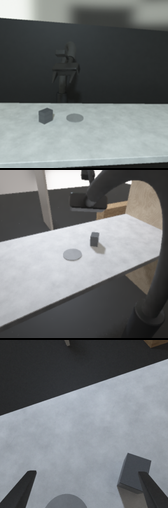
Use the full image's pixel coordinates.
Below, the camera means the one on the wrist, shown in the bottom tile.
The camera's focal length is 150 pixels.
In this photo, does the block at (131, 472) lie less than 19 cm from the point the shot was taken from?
nope
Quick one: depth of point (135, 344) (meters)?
roughly 1.404 m
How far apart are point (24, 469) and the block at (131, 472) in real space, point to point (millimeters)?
roughly 239 mm
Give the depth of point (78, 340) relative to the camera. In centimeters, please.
roughly 153.7 cm
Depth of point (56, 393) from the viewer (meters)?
roughly 1.238 m
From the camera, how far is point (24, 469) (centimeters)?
roughly 34.3 cm
